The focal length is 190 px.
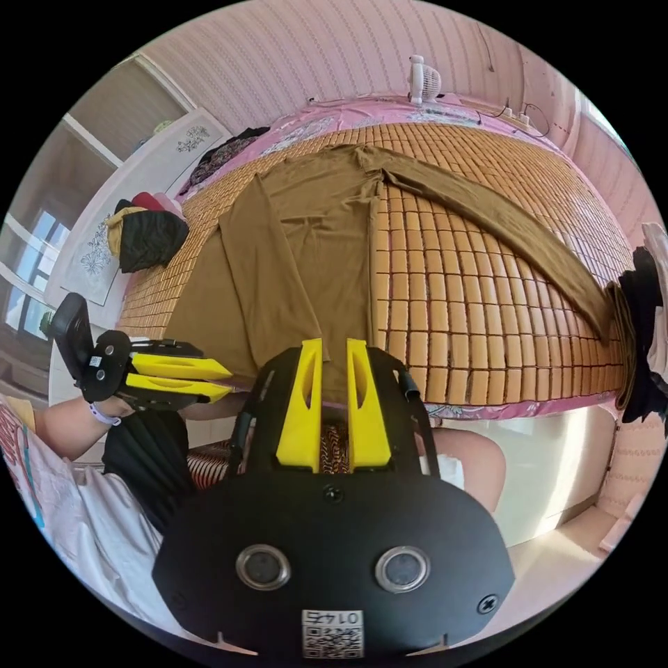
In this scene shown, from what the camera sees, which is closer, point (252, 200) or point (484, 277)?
point (484, 277)

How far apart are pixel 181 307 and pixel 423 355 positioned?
1.557 ft

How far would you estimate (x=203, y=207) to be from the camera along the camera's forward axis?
518 mm

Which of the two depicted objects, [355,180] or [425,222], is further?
[355,180]

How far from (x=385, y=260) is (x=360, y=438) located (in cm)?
23.3

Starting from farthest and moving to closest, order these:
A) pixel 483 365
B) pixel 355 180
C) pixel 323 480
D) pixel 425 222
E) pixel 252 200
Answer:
pixel 252 200 > pixel 355 180 > pixel 425 222 > pixel 483 365 > pixel 323 480

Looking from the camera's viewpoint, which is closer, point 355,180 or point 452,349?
point 452,349

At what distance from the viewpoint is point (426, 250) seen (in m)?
0.227

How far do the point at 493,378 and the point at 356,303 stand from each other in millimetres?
184

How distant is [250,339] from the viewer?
27.0 centimetres

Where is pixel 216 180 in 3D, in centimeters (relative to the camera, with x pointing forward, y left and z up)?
(61.2, 55.0, 72.8)

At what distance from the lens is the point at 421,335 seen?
0.669 ft

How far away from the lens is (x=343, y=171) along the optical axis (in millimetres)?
334

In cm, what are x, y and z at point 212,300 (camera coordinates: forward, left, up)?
(32.2, 23.3, 7.4)

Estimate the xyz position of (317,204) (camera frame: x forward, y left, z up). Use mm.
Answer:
(316, 34, 255)

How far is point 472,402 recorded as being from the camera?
6.78 inches

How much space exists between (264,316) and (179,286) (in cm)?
33.0

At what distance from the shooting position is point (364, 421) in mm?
69

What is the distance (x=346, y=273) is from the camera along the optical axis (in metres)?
0.252

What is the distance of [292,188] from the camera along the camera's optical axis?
1.201 feet

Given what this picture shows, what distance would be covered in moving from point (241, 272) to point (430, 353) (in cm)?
32.8

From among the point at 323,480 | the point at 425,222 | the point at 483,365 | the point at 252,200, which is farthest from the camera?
the point at 252,200

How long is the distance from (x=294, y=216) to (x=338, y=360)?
0.942 ft
